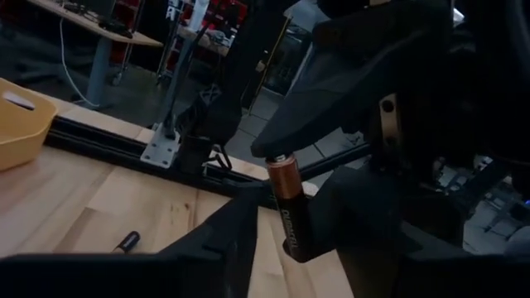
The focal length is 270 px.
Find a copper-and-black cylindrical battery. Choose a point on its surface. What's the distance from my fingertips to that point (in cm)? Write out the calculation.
Where the fingertips would meet: at (291, 198), depth ≈ 11.0 cm
Copper-and-black cylindrical battery: at (282, 166), depth ≈ 8.9 cm
Ahead = object depth − fingertip depth = 8.9 − 11.0 = -2.1 cm
Right of the fingertips ≈ -0.5 cm
Down from the fingertips ≈ -1.4 cm
Straight-line distance = √(ahead² + right² + down²) = √((-2.1)² + (-0.5)² + (-1.4)²) = 2.6 cm
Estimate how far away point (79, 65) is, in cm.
251.1
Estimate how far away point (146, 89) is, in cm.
316.8
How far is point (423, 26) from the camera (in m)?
0.095
